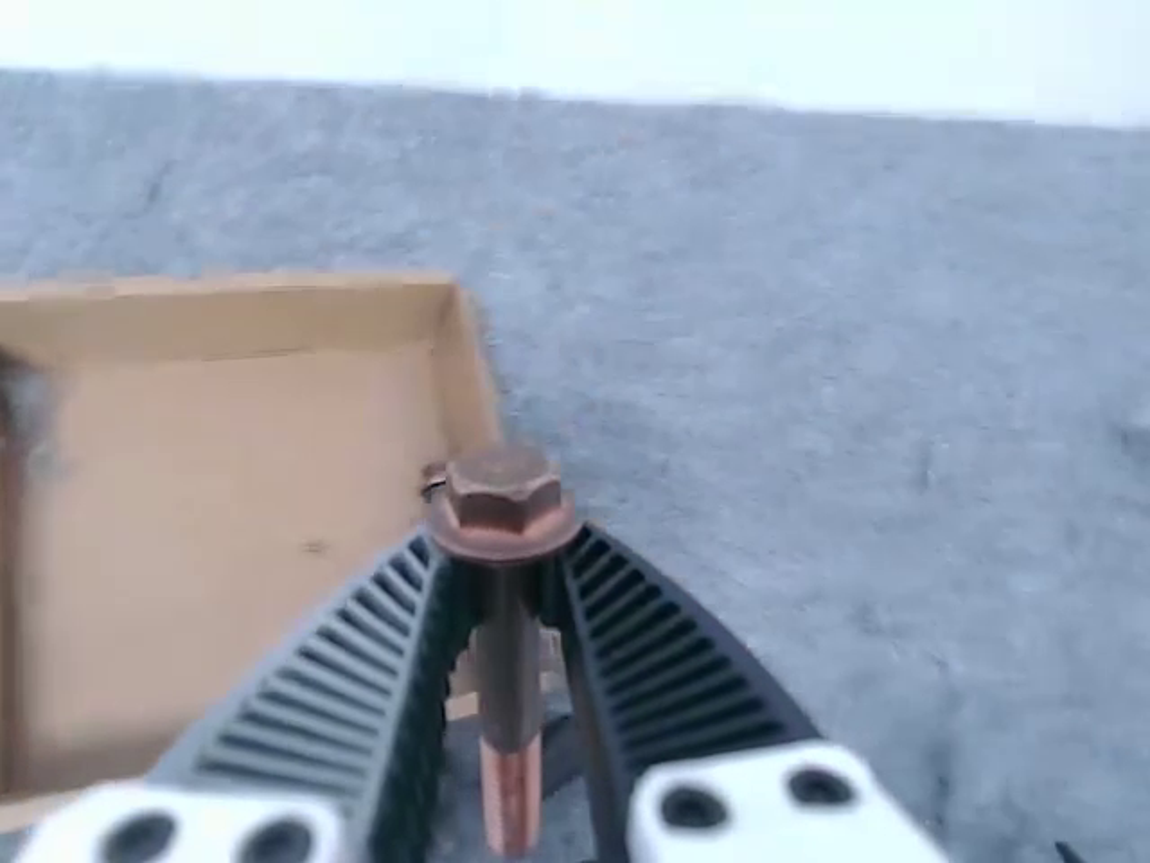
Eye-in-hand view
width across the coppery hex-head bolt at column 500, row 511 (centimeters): 2
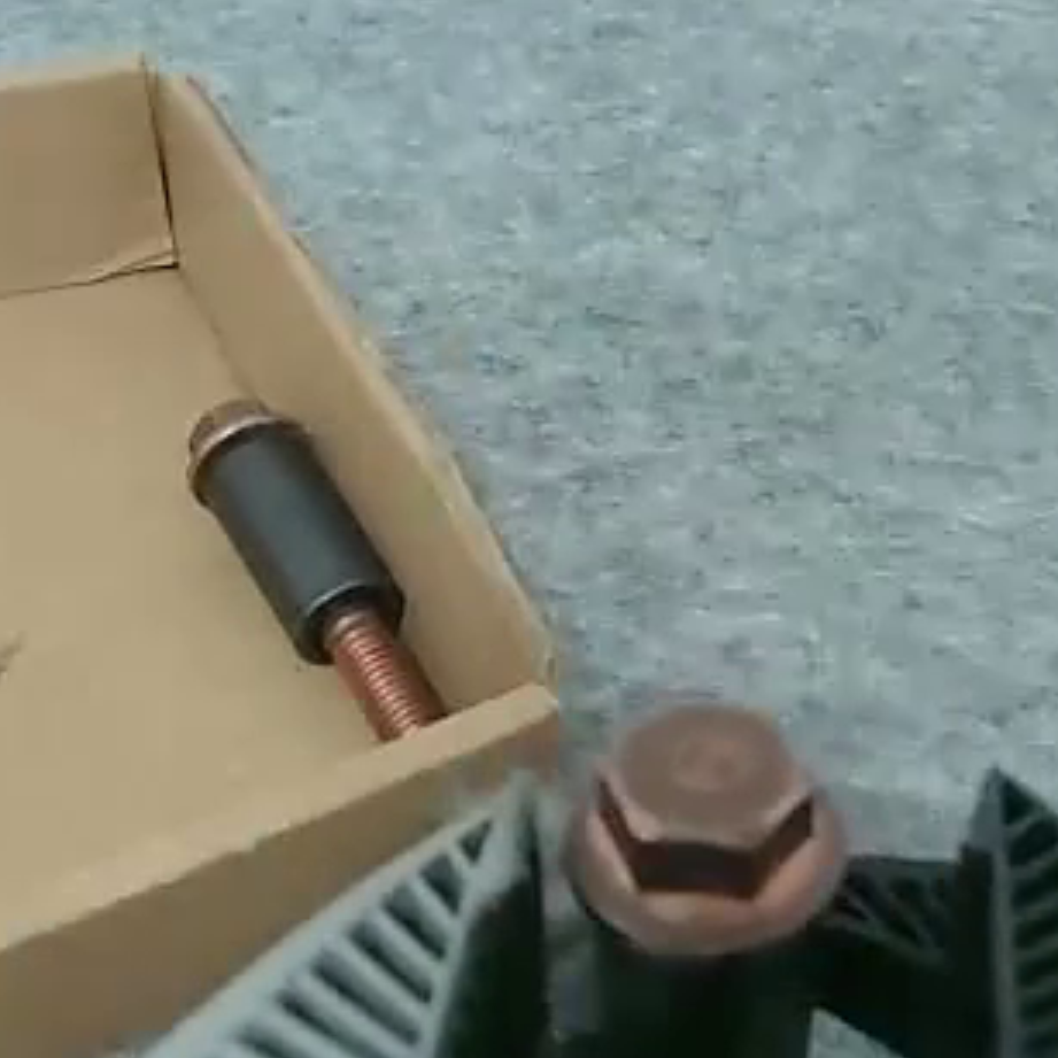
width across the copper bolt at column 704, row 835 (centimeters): 2
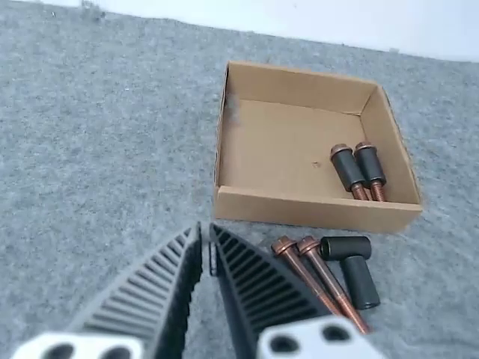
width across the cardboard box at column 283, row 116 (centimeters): 16
